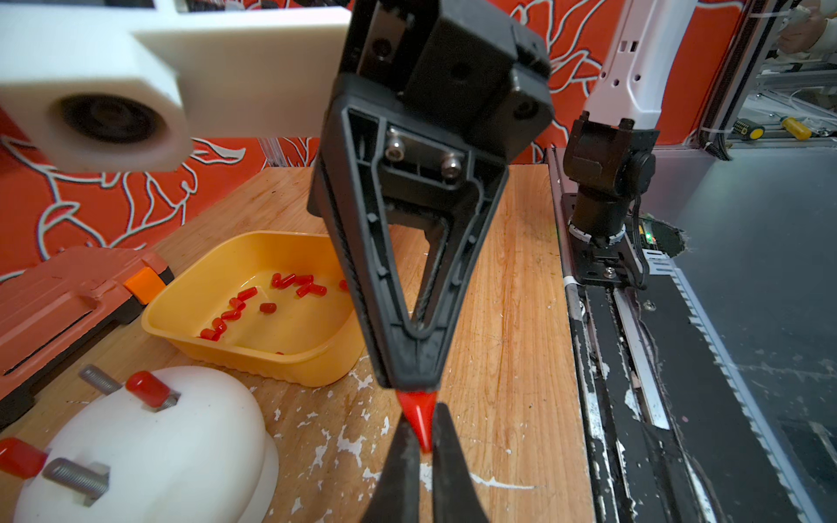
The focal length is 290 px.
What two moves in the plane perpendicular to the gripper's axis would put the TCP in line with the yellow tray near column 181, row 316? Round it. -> 11 inches left; 5 inches down.
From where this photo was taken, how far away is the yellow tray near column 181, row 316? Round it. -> 13 inches.
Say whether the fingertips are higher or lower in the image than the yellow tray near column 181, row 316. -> Lower.
